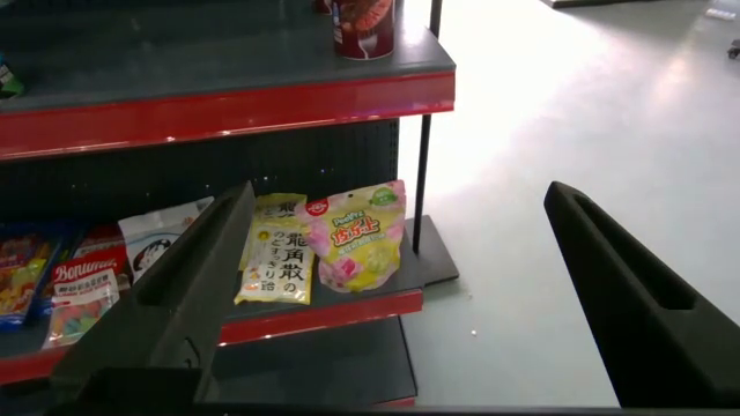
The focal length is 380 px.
Query: I need the actual distance from the point at <434, 145> to the point at <415, 347>, not the on-screen one.
Result: 1.01 m
Query: Order the point at <288, 284> and the point at <636, 47> by distance to the camera: which is closest?
Result: the point at <288, 284>
Query: distance camera the point at <535, 102>
Result: 2.08 m
Query: Measure the straight-line distance from the point at <407, 19> to the point at <535, 102>.
Result: 1.86 m
Query: Depth difference? the point at <434, 145> vs. the point at <407, 19>.
Result: 1.36 m
Query: Depth reading at the point at <415, 347>?
Result: 1.14 m
